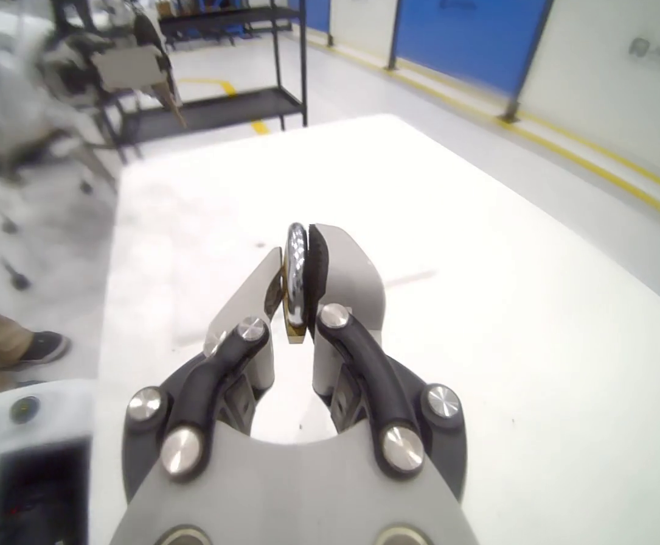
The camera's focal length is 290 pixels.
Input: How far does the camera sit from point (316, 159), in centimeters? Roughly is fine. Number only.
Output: 52
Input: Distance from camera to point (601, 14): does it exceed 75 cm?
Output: yes
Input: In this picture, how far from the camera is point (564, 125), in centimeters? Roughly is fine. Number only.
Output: 180
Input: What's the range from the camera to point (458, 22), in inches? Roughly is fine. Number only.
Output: 82
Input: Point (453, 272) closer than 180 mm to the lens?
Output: no
